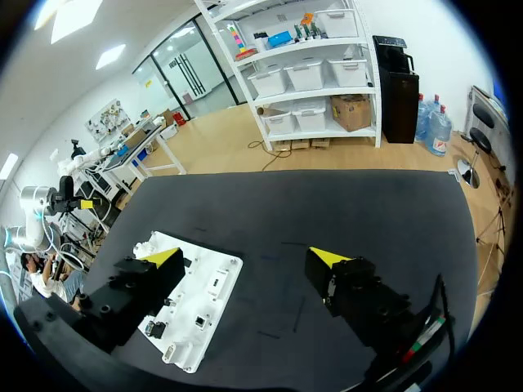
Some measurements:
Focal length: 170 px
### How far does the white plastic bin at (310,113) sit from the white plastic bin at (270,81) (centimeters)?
43.3

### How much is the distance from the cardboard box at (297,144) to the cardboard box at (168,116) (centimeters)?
317.0

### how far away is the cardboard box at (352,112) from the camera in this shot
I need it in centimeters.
111.4

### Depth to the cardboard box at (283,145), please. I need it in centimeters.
167.8

